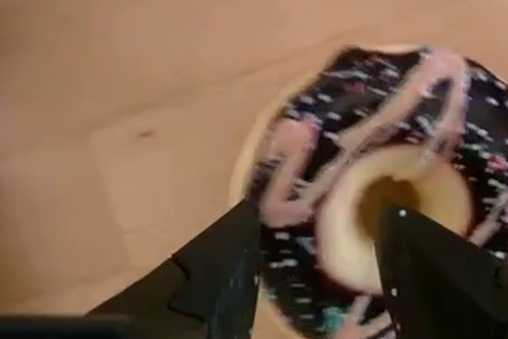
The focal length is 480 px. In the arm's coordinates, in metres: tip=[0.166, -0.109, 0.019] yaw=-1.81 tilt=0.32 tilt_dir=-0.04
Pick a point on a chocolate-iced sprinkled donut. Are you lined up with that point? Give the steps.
Chocolate-iced sprinkled donut: pixel (407, 130)
Going straight down, the gripper lands at: (302, 215)
Gap right in the picture ≈ 0.024 m
Gap up in the picture ≈ 0.020 m
Picture right, in the arm's axes = (cos(yaw), sin(yaw)) = (cos(-1.81), sin(-1.81)) = (-0.237, -0.972)
Picture up, in the arm's axes = (-sin(yaw), cos(yaw)) = (0.972, -0.237)
Move = gap right × picture right + gap up × picture up = 0.024 × (-0.237, -0.972) + 0.020 × (0.972, -0.237) = (0.014, -0.028) m
Target = tip + move = (0.166, -0.109) + (0.014, -0.028) = (0.180, -0.137) m
Distance to move = √(0.014² + (-0.028)²) = 0.031 m
Lined up (within 0.02 m)? 0.031 ≥ 0.02, so no
